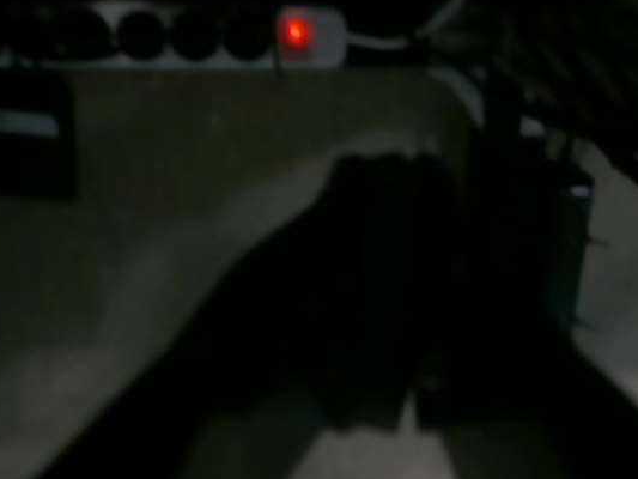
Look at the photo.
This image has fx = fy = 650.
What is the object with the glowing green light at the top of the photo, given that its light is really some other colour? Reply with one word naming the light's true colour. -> Red
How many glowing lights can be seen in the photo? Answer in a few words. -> Just one
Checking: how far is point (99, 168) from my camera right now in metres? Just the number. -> 0.715
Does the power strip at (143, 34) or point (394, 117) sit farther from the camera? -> point (394, 117)
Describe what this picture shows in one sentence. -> A dim, blurry view of a pale surface with a large dark shape in the middle, a power strip along the top and some cables at the upper right.
